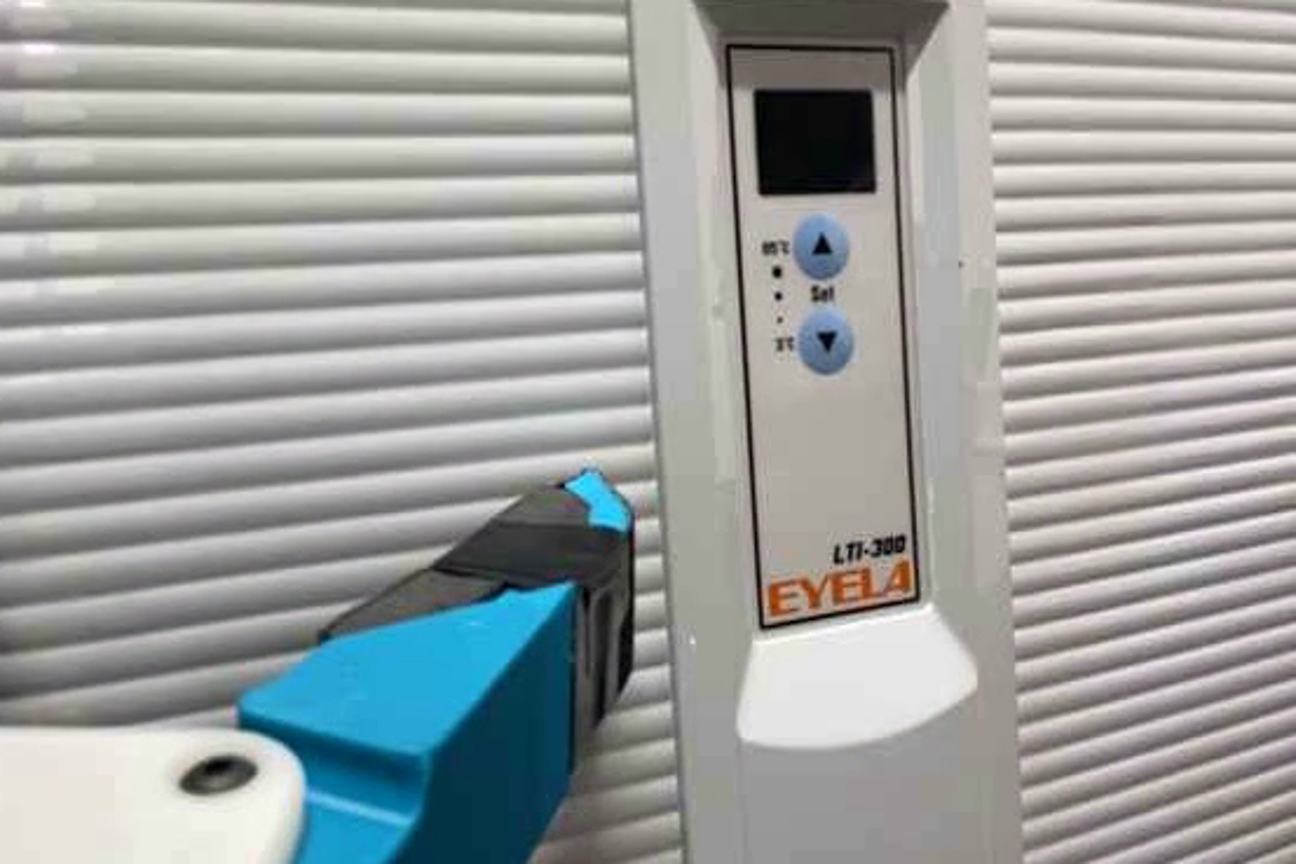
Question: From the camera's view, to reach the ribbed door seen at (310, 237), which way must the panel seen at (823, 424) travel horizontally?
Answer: left

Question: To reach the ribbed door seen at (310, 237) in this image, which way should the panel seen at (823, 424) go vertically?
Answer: up

